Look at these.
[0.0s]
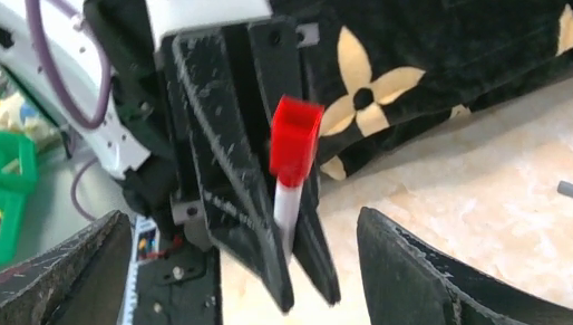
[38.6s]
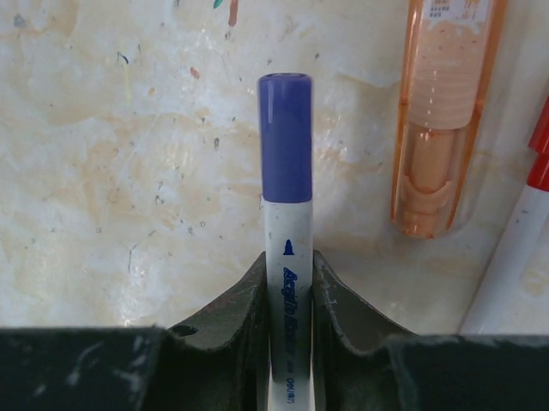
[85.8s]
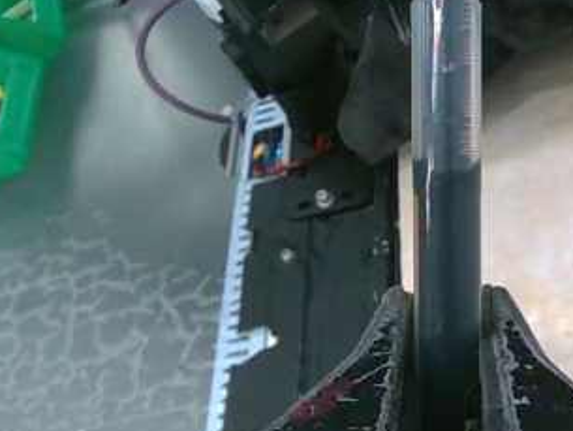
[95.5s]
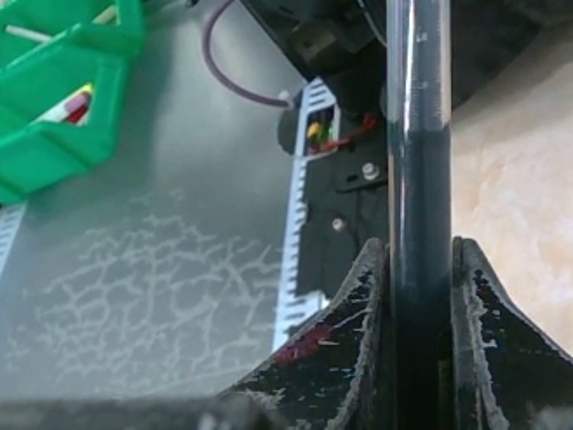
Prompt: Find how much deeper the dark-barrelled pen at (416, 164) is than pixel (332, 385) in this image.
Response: 2.7cm

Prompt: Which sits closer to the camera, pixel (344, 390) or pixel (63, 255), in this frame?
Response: pixel (344, 390)

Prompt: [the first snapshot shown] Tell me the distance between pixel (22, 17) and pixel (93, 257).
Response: 37.2cm

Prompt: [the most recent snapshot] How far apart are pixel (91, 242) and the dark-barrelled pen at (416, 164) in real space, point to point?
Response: 69.5cm

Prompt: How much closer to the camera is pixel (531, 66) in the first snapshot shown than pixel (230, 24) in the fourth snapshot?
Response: 29.0cm

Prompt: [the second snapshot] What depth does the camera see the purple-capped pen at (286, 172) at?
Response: 9.0cm

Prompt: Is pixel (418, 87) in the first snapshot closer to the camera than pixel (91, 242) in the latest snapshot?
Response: yep

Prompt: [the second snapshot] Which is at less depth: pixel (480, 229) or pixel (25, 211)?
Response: pixel (480, 229)

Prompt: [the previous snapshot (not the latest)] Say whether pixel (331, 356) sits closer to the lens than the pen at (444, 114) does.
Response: nope

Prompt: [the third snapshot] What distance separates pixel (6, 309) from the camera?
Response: 72.0cm

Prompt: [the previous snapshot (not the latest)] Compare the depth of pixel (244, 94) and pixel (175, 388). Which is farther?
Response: pixel (244, 94)

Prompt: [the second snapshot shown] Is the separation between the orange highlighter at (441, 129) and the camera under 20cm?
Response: yep

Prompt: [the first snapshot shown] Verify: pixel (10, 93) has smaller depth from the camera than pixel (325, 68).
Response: nope

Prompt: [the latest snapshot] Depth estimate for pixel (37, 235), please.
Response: 83.3cm

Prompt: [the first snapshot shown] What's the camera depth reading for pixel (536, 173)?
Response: 56.1cm

